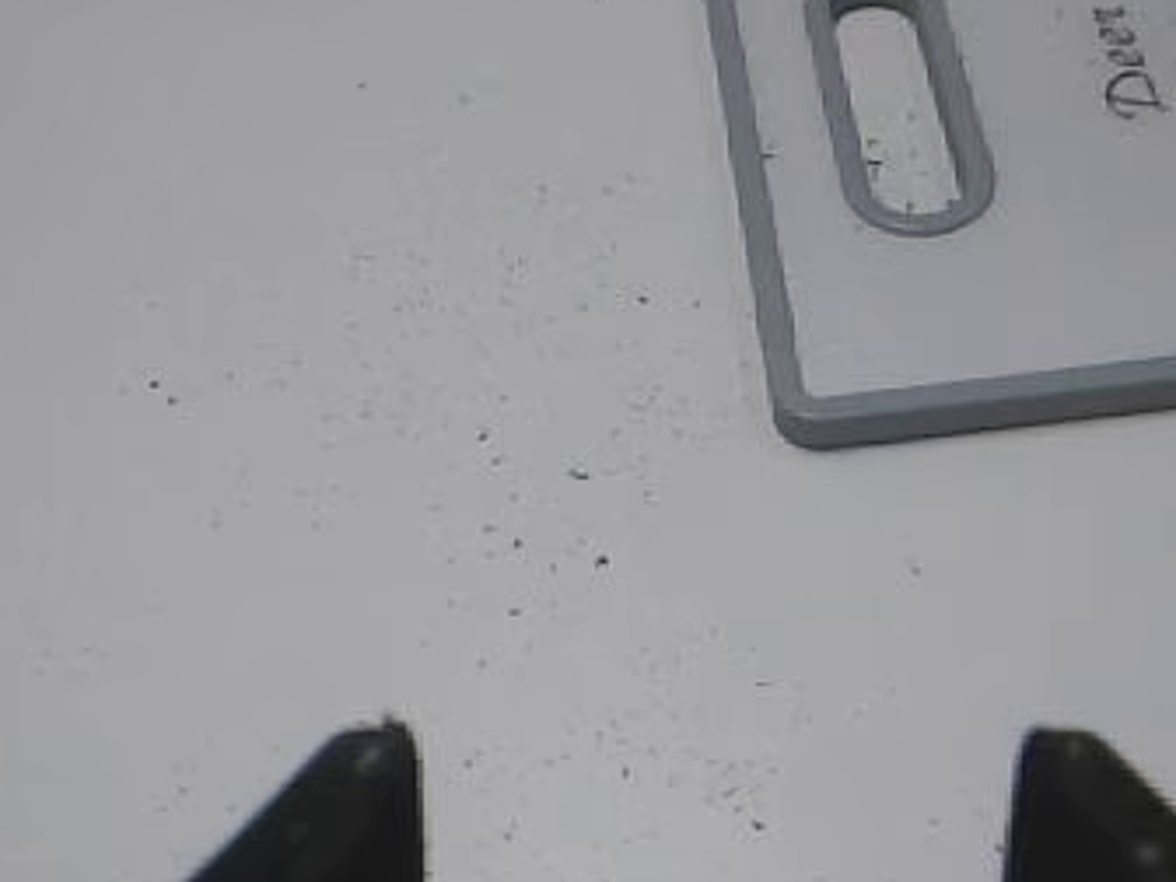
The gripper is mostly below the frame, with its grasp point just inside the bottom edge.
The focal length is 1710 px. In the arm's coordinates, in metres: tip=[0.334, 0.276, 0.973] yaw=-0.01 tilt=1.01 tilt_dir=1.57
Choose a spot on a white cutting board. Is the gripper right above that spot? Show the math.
White cutting board: pixel (1023, 334)
Where the gripper would land: below the image
Error right in the image ≈ 0.076 m
Error up in the image ≈ 0.222 m
Image right, in the arm's axes = (cos(yaw), sin(yaw)) = (cos(-0.01), sin(-0.01)) = (1.000, -0.010)
Image up, in the arm's axes = (-sin(yaw), cos(yaw)) = (0.010, 1.000)
Move = error right × image right + error up × image up = 0.076 × (1.000, -0.010) + 0.222 × (0.010, 1.000) = (0.078, 0.221) m
New position = tip + move = (0.334, 0.276) + (0.078, 0.221) = (0.412, 0.497) m
Distance to move = √(0.078² + 0.221²) = 0.234 m
Lined up (within 0.02 m)? 0.234 ≥ 0.02, so no
